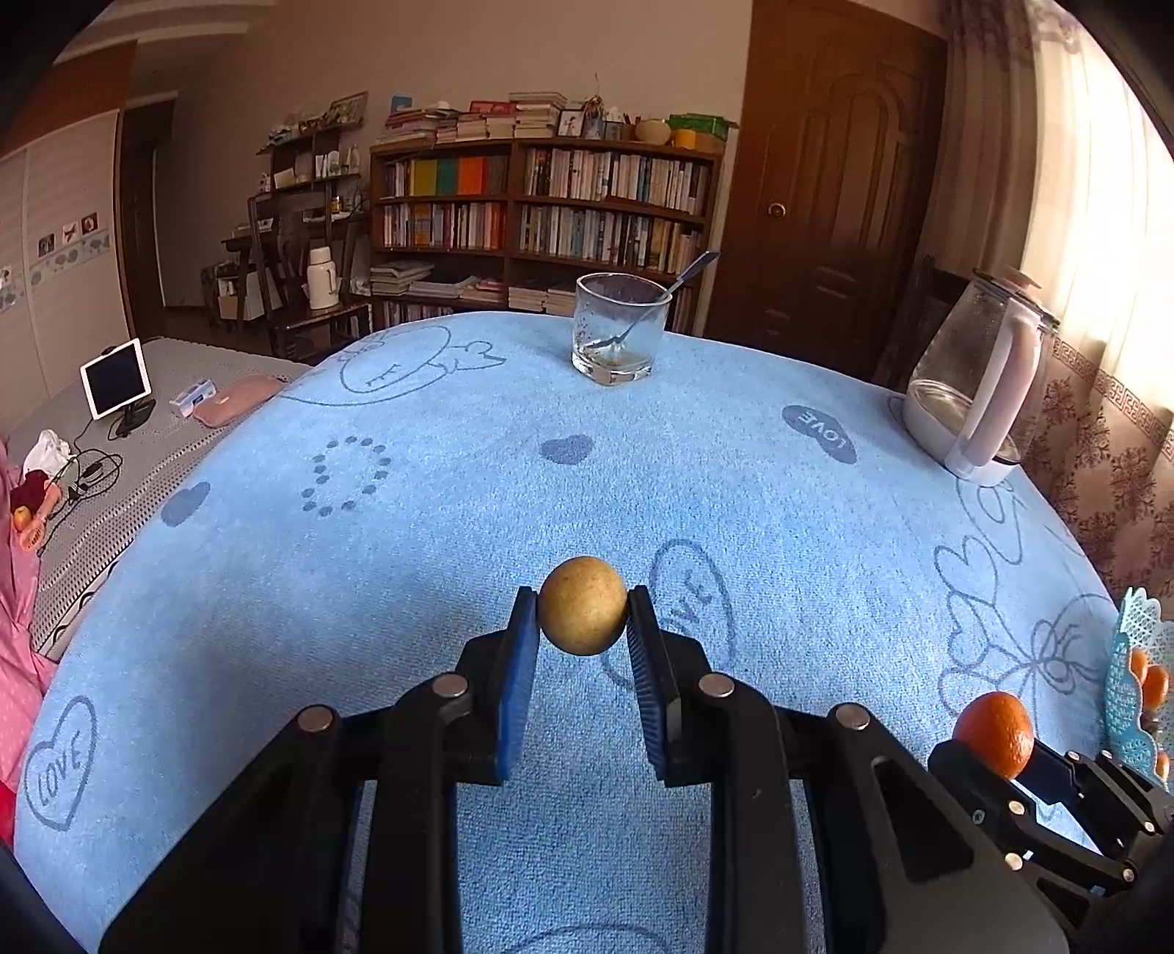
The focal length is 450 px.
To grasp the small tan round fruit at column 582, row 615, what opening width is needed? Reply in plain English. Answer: The real-world width of the small tan round fruit at column 582, row 615 is close to 0.023 m.
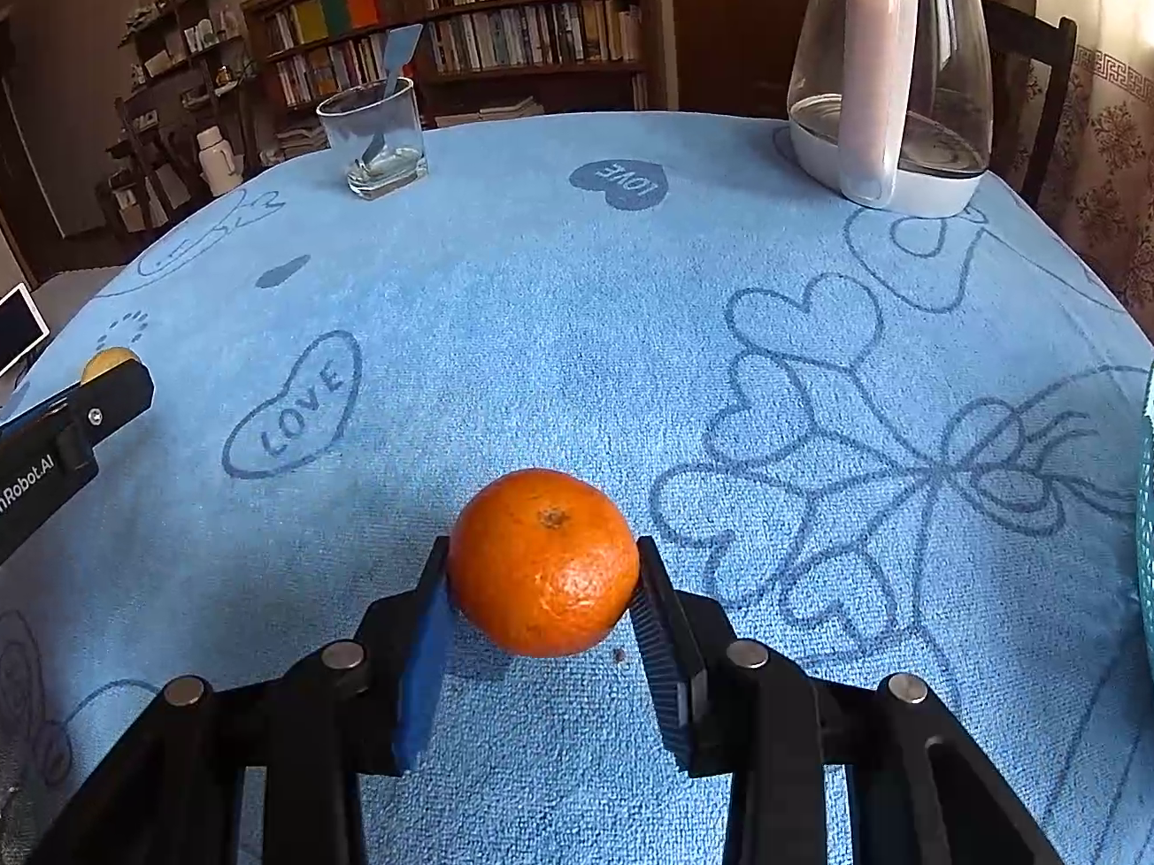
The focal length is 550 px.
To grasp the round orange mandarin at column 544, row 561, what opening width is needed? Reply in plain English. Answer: The real-world width of the round orange mandarin at column 544, row 561 is close to 0.037 m.
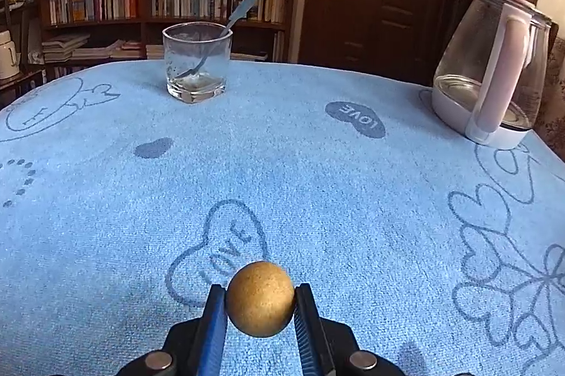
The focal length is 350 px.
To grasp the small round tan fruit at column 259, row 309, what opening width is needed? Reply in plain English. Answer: The real-world width of the small round tan fruit at column 259, row 309 is close to 0.023 m.
